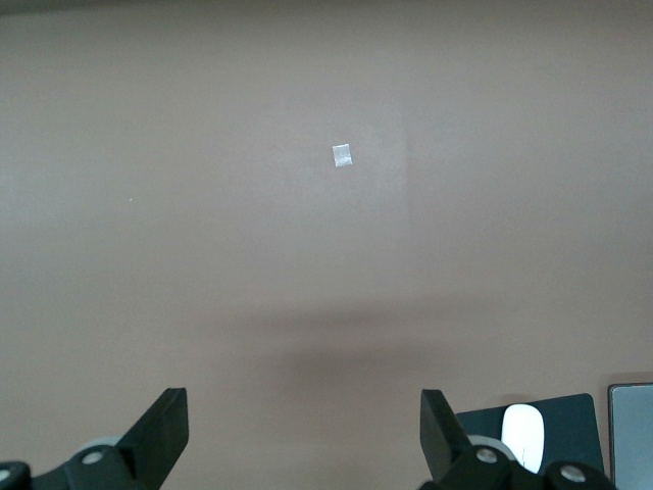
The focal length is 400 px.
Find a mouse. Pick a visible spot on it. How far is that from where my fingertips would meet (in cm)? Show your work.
Where the fingertips would meet: pixel (304, 399), depth ≈ 16.4 cm
Mouse: pixel (522, 431), depth ≈ 57.3 cm
Forward = object depth − fingertip depth = 57.3 − 16.4 = 40.9 cm
Right of the fingertips ≈ 29.3 cm
Down from the fingertips ≈ 20.3 cm
Total distance = √(forward² + right² + down²) = √(40.9² + 29.3² + 20.3²) = 54.3 cm
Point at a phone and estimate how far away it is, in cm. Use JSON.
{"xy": [629, 400], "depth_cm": 56.6}
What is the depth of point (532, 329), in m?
0.573
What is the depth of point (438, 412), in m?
0.128
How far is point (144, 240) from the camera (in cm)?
59.7
